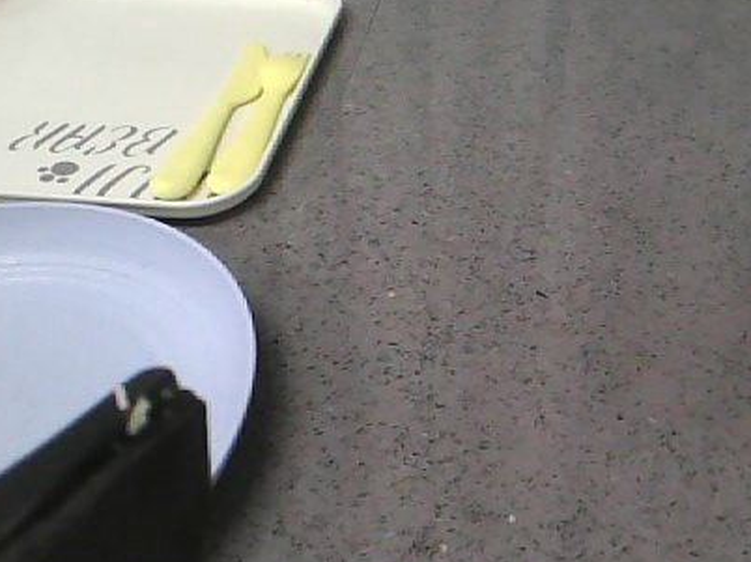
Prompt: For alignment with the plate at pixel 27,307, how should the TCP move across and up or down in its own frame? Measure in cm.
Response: Left 19.6 cm, down 11.9 cm

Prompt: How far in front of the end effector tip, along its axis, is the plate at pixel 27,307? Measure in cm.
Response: 24.7 cm

